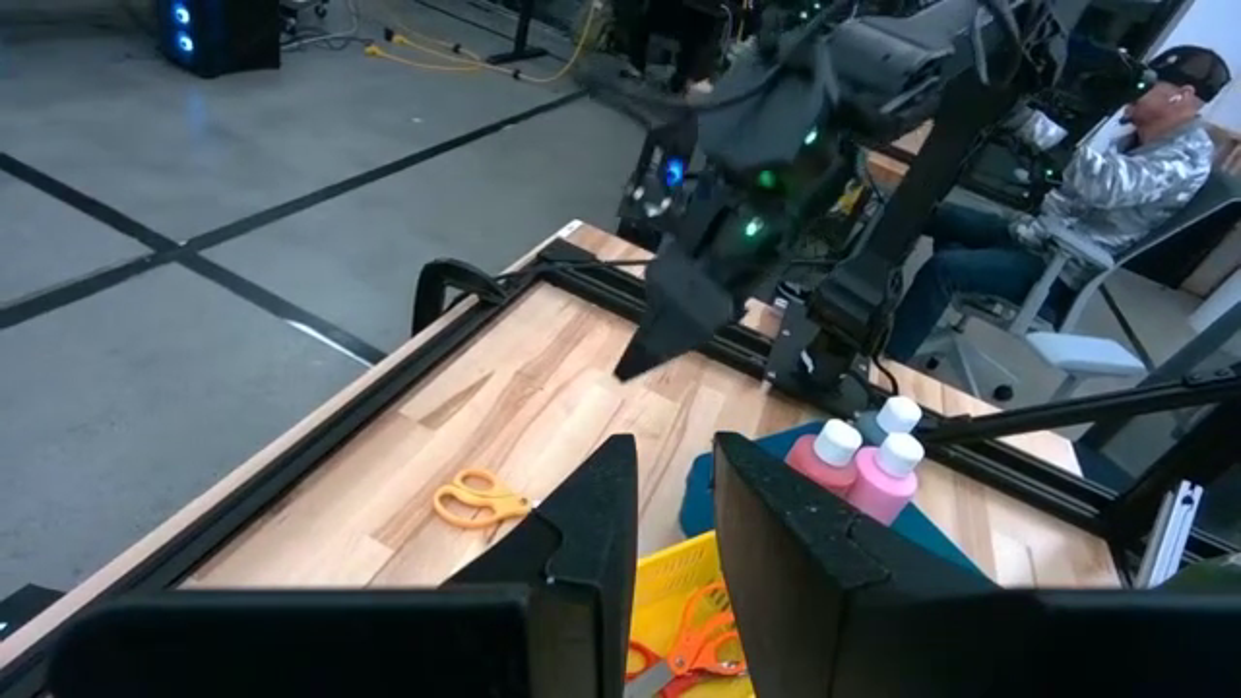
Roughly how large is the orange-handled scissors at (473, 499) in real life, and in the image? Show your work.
True size: about 7.4 cm
Edge pixels: (433, 499), (526, 499)
Apparent size = 526 - 433 = 93 px
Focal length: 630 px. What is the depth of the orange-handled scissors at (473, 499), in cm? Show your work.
Depth = focal length * true size / apparent size = 630 * 7.4 / 93 = 50.1 cm
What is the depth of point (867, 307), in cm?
65.5
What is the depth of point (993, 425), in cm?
67.7
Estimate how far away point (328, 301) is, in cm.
203.3
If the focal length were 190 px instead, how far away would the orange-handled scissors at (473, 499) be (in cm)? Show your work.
Depth = focal length * true size / apparent size = 190 * 7.4 / 93 = 15.1 cm
